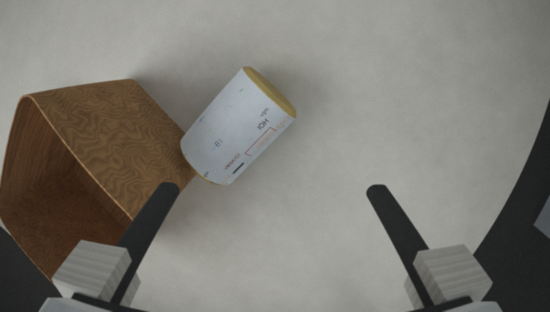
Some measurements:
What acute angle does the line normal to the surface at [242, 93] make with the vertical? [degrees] ~26°
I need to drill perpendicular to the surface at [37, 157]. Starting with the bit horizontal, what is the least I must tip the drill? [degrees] ~0°
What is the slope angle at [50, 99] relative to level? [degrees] ~90°
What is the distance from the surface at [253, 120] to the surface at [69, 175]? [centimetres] ~33.4 cm
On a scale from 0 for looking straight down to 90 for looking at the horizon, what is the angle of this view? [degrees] ~18°
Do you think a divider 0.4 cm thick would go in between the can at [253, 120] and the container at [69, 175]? Yes
